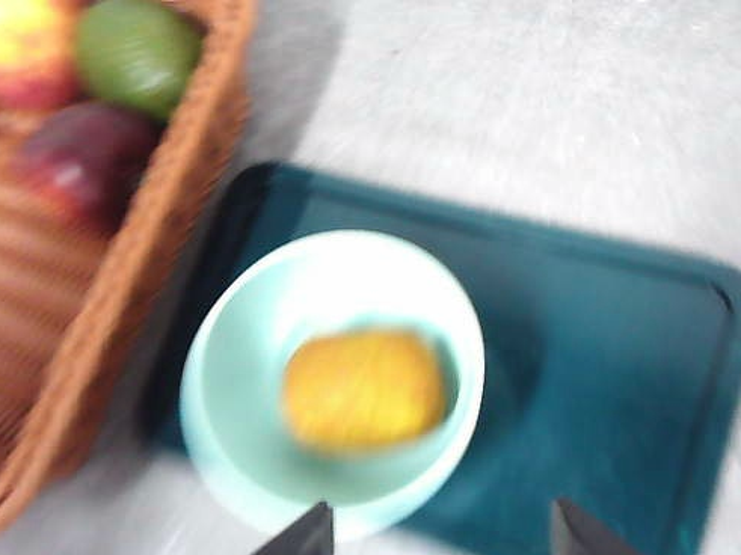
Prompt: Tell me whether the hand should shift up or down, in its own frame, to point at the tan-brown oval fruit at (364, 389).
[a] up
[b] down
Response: [b]

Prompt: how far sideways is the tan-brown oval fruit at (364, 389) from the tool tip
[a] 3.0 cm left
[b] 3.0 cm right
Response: [a]

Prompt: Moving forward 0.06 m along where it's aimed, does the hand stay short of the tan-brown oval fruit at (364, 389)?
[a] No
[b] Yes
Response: [b]

